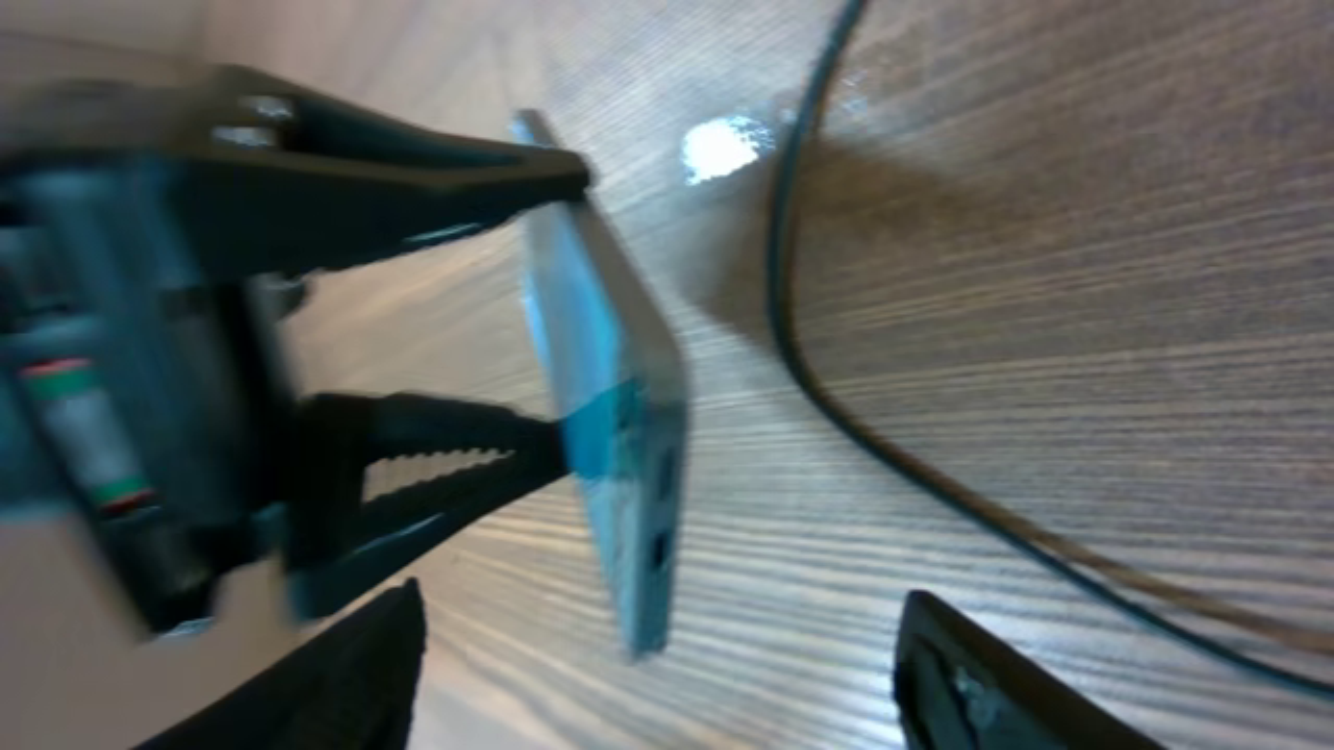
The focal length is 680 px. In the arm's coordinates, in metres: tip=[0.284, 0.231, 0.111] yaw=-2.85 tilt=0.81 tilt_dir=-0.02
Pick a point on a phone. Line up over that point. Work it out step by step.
Phone: pixel (605, 340)
Going straight down, the gripper lands at: (985, 442)
Error right in the image ≈ -0.023 m
Error up in the image ≈ 0.036 m
Image right, in the arm's axes = (cos(yaw), sin(yaw)) = (cos(-2.85), sin(-2.85)) = (-0.958, -0.287)
Image up, in the arm's axes = (-sin(yaw), cos(yaw)) = (0.287, -0.958)
Move = error right × image right + error up × image up = -0.023 × (-0.958, -0.287) + 0.036 × (0.287, -0.958) = (0.032, -0.028) m
New position = tip + move = (0.284, 0.231) + (0.032, -0.028) = (0.316, 0.203) m
Length of the move = √(0.032² + (-0.028)²) = 0.043 m
Lined up before moving (within 0.02 m)? 0.043 ≥ 0.02, so no
